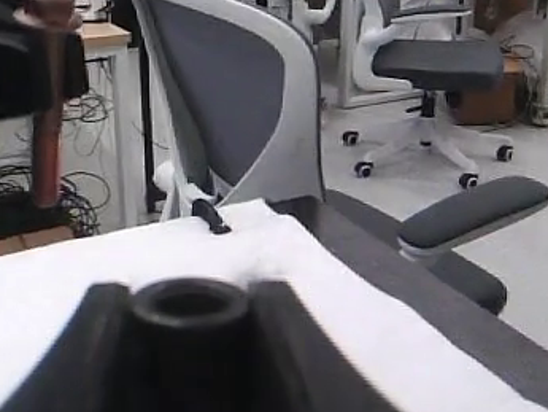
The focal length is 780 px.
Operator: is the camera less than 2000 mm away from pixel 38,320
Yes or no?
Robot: yes
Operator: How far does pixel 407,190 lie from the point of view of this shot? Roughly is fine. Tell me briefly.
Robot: The photo places pixel 407,190 at a depth of 2987 mm.
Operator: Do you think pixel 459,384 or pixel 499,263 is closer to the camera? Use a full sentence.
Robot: Of the two, pixel 459,384 and pixel 499,263, the one nearest the camera is pixel 459,384.
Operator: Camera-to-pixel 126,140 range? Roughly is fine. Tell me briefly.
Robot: The camera sees pixel 126,140 at a depth of 2224 mm.
